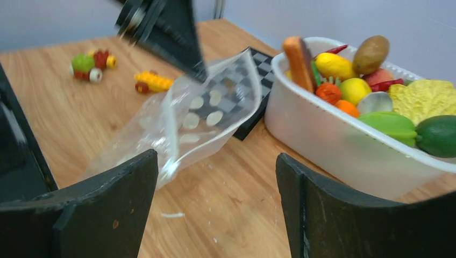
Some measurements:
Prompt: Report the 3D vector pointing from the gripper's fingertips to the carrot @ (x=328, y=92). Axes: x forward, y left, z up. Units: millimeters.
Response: (224, -173, 75)

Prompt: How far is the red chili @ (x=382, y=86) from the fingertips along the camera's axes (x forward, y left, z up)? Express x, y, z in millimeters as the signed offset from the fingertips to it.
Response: (302, -316, 100)

